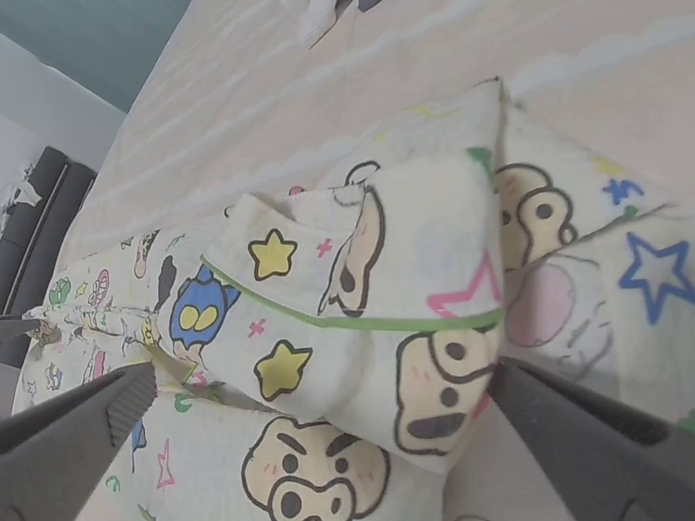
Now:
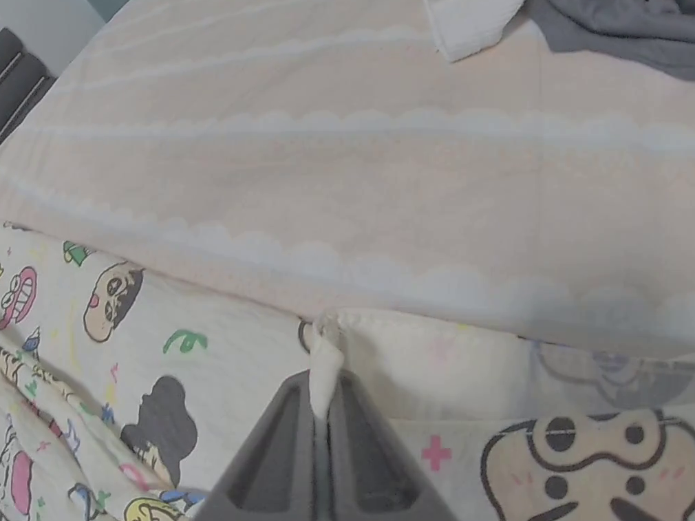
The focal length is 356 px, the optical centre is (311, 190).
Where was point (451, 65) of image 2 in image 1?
[307, 49]
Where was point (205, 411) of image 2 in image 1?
[181, 260]
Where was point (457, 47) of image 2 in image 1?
[308, 37]
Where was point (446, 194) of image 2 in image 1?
[297, 119]
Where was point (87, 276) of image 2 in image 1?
[134, 247]
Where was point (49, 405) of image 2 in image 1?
[115, 320]
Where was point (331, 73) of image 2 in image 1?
[250, 85]
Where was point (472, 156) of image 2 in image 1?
[310, 94]
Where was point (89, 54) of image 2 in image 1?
[119, 139]
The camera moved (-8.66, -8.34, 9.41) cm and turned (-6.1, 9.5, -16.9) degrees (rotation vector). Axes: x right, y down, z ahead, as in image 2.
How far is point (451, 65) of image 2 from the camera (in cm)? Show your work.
Match in image 1: (307, 49)
Lens distortion: too large to triangulate
Estimated depth ≈ 18.1 cm
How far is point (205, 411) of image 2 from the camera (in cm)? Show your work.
Match in image 1: (181, 260)
Lens distortion: too large to triangulate
Estimated depth ≈ 10.9 cm
